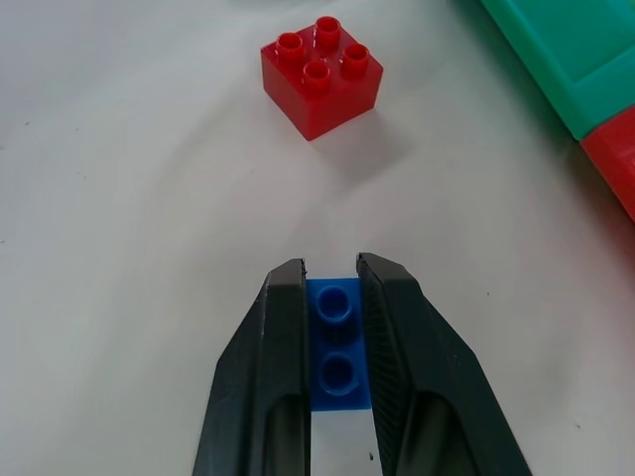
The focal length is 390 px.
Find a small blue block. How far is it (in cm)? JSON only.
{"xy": [338, 371], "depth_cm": 8.3}
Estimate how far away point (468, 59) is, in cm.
15.5
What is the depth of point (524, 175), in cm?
13.5
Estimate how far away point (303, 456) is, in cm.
6.2
